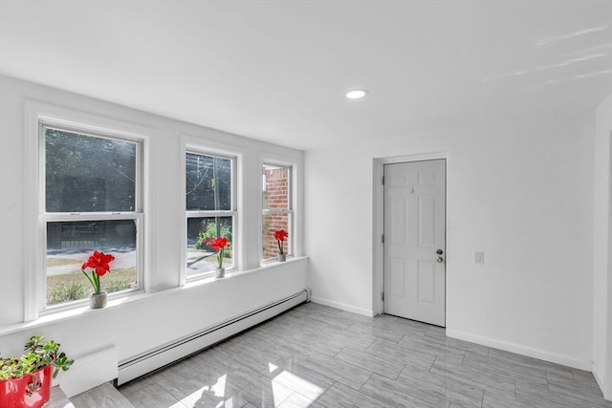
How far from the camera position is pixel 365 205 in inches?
156

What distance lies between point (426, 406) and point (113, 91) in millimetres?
3307

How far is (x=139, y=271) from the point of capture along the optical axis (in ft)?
8.86

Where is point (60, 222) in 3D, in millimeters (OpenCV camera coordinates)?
(-1867, 138, 2238)

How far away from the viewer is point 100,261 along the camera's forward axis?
2.23 metres

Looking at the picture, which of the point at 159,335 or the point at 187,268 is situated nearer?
the point at 159,335

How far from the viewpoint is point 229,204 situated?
3600 millimetres

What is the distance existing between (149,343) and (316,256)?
247 centimetres

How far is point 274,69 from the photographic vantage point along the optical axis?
1.83 metres

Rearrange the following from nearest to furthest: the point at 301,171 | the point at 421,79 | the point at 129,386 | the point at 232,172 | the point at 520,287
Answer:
the point at 421,79, the point at 129,386, the point at 520,287, the point at 232,172, the point at 301,171

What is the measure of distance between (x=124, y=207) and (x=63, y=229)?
0.47 meters

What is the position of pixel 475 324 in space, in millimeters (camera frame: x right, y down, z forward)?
(1833, 1301, 3176)

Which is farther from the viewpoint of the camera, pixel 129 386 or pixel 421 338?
pixel 421 338

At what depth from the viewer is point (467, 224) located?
324 centimetres

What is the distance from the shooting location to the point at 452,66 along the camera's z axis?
1.78 meters

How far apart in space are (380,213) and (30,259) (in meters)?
3.51

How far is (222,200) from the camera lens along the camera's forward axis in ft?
11.5

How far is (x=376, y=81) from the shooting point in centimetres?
202

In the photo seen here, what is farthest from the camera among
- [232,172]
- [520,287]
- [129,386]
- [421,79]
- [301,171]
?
[301,171]

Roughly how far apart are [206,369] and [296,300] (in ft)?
5.96

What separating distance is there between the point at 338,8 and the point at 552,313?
327cm

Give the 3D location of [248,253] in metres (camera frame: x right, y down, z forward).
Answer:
(-0.72, 0.62, 3.66)

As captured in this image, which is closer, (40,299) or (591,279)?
(40,299)
